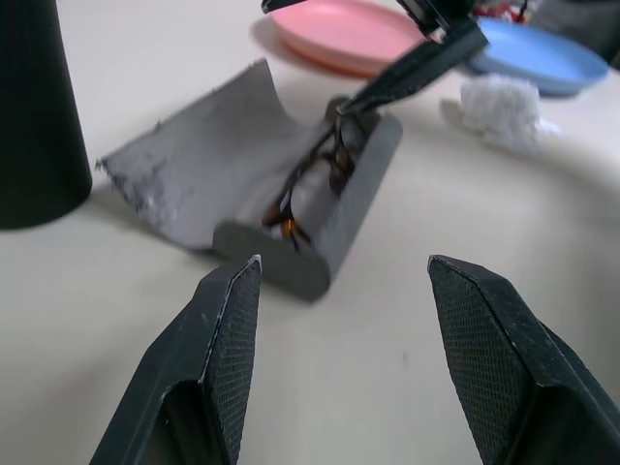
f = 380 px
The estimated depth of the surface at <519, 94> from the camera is thirty-one centimetres.
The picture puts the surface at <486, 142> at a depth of thirty-two centimetres.
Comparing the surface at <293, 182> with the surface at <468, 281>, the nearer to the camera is the surface at <468, 281>.
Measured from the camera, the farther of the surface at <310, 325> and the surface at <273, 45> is the surface at <273, 45>.
